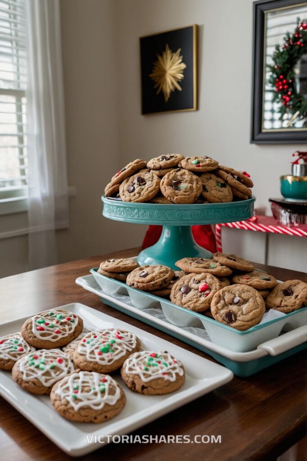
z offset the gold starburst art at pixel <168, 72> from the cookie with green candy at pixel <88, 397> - 1.50 m
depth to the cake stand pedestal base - 1.33 m
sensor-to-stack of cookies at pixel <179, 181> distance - 1.26 m
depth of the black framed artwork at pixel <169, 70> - 2.40 m
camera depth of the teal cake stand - 1.24 m
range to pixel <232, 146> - 2.26 m
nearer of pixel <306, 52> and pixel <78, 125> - pixel <306, 52>
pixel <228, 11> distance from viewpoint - 2.18 m
